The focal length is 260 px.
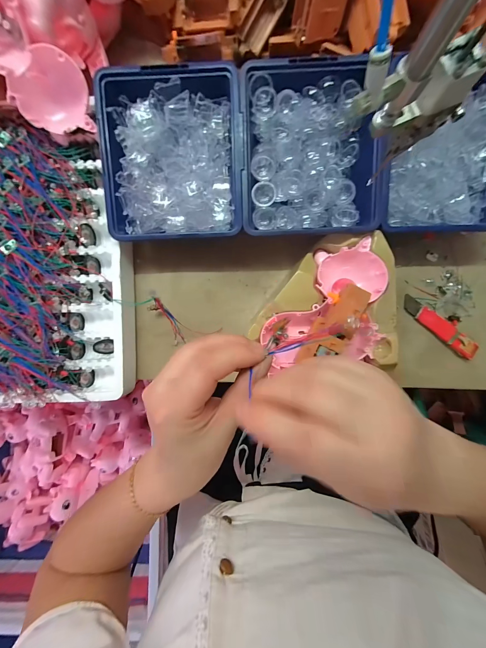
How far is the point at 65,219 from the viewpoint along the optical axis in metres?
0.293

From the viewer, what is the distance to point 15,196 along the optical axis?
0.929 ft

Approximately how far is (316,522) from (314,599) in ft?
0.256

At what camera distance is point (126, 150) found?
0.889ft

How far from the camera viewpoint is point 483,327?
322 millimetres

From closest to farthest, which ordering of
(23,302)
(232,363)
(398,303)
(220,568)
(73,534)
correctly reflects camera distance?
(232,363)
(220,568)
(73,534)
(23,302)
(398,303)

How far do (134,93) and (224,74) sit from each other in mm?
97

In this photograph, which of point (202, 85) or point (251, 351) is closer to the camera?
point (251, 351)

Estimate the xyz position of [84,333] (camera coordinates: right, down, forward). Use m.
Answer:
(-0.182, 0.011, 0.297)

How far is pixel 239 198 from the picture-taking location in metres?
0.268

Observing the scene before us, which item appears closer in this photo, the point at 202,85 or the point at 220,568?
the point at 220,568

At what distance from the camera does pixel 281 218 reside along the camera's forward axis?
281 millimetres

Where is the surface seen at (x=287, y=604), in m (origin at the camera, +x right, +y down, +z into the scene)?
(0.029, 0.180, 0.166)

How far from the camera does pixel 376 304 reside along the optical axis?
27.8cm

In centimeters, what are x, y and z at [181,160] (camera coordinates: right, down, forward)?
(-6.6, -17.6, 27.8)

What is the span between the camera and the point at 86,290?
0.304 metres

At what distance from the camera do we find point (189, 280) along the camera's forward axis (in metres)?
0.330

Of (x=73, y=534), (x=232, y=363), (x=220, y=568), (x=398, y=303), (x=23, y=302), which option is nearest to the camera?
(x=232, y=363)

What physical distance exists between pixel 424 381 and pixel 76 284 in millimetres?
440

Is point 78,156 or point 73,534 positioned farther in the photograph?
point 78,156

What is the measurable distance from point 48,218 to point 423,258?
0.446 metres

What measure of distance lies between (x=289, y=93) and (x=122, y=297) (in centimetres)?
27.2

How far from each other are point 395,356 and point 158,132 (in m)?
0.341
